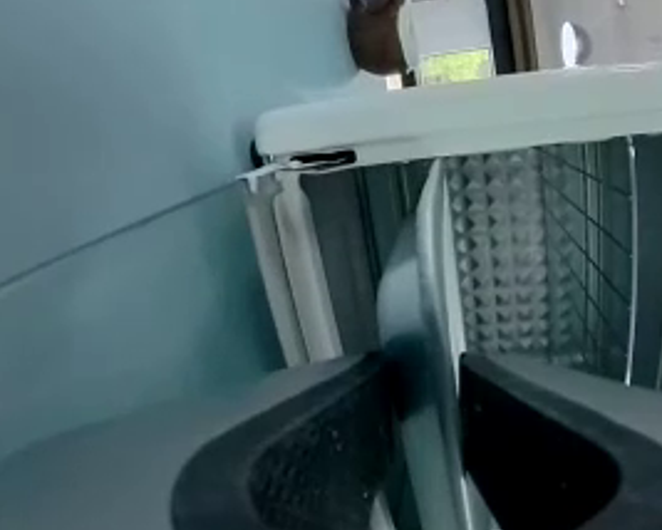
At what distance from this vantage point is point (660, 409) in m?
0.059

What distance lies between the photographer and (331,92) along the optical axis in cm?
28.9

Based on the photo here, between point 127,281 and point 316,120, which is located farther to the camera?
point 316,120

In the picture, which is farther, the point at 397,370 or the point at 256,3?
the point at 256,3

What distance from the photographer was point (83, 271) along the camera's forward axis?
10.5cm

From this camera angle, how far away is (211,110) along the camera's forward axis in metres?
0.157

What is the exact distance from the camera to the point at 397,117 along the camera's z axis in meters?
0.131

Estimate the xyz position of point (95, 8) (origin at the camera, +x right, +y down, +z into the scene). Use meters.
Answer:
(-0.080, -0.075, 0.097)

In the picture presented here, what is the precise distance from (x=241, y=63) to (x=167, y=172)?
0.256ft

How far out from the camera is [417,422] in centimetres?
11.1

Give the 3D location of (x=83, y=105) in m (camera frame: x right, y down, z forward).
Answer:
(-0.076, -0.043, 0.100)

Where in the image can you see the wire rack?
(591, 243)

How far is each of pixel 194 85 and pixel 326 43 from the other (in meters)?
0.179

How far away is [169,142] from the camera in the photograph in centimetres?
13.6

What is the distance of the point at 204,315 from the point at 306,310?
0.147 feet

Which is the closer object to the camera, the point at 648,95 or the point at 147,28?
the point at 648,95

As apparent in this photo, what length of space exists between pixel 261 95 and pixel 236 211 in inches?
2.69

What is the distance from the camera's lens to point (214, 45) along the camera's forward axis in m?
0.153
